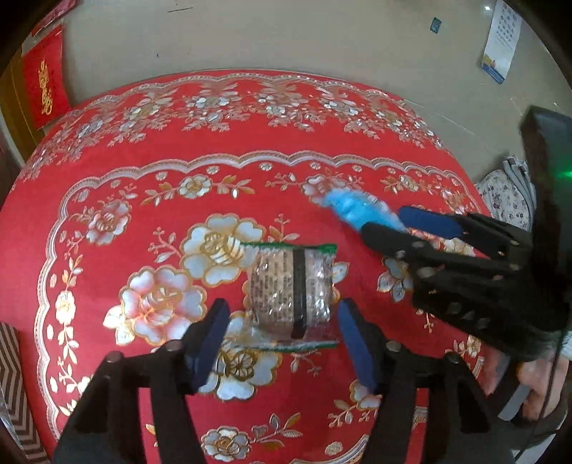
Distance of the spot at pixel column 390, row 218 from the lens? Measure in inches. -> 6.2 inches.
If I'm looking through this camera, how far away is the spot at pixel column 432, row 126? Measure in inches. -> 19.7 inches.
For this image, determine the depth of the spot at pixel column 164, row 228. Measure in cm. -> 15.2 centimetres.
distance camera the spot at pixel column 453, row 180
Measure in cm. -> 26.4 centimetres.
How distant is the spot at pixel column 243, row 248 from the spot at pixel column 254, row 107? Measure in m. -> 0.213 metres.
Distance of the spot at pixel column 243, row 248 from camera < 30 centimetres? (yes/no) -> Yes.
